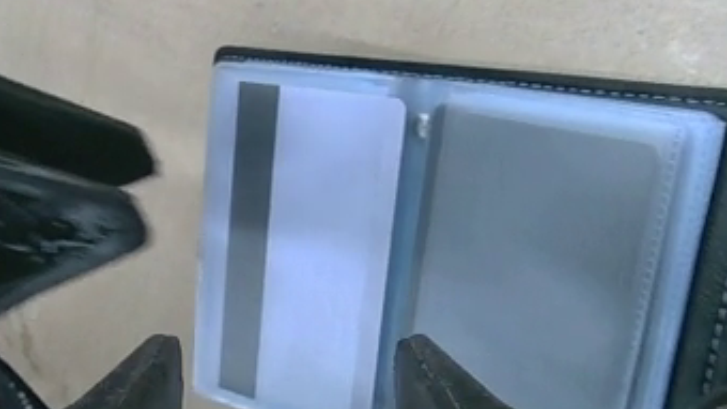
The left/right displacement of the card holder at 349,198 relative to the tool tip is 1.5 centimetres to the right.
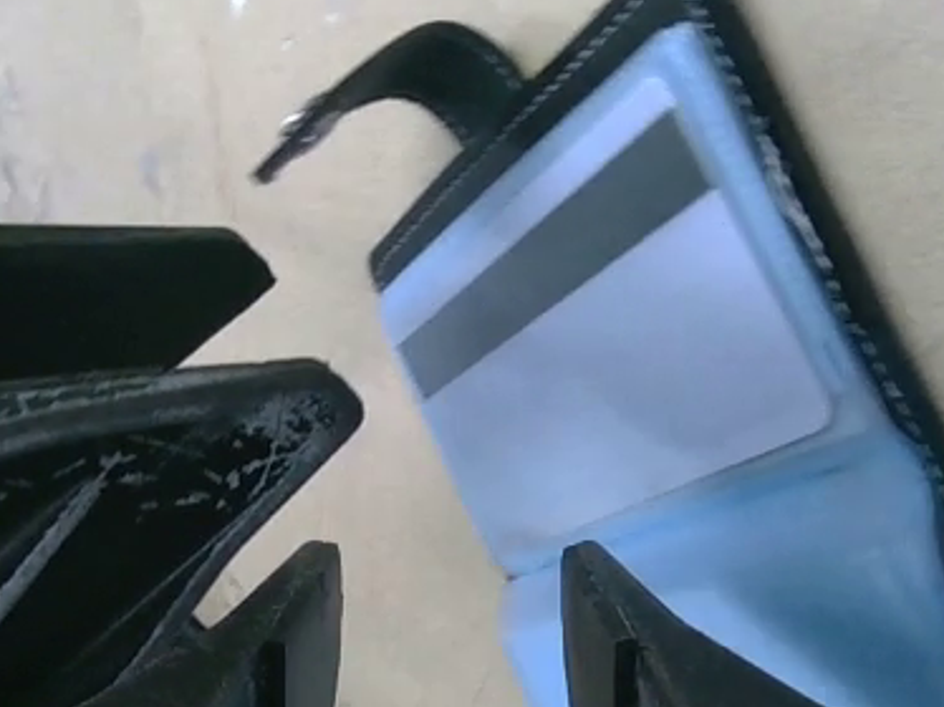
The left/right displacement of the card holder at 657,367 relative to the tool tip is 3.2 centimetres to the right.
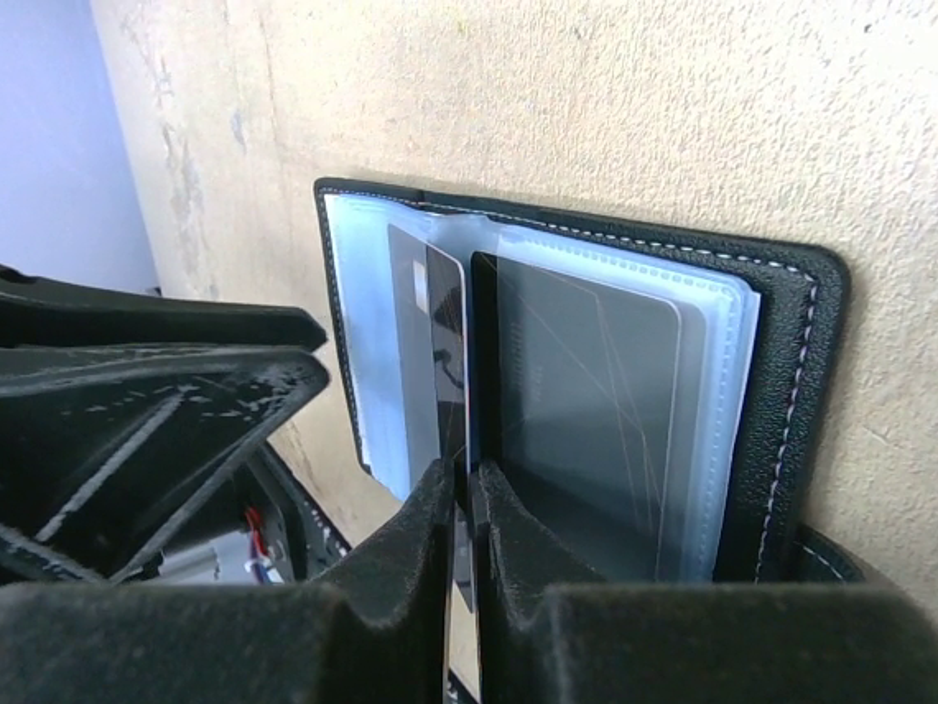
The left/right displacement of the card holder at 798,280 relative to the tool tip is 4.4 centimetres to the right.
